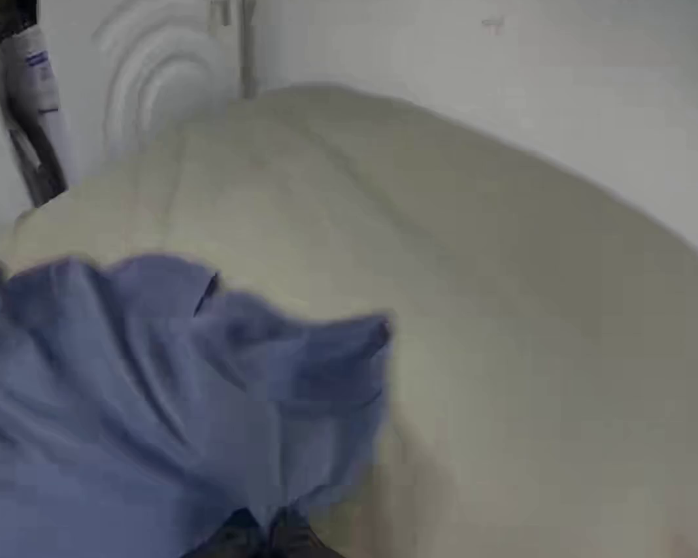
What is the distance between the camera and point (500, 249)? Roughly 47.6 cm
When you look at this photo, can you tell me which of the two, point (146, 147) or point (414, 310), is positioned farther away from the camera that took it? Point (146, 147)
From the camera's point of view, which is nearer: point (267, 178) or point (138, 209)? Point (138, 209)
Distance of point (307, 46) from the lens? Roughly 92.3 cm
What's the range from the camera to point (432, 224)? Roughly 47.7 cm
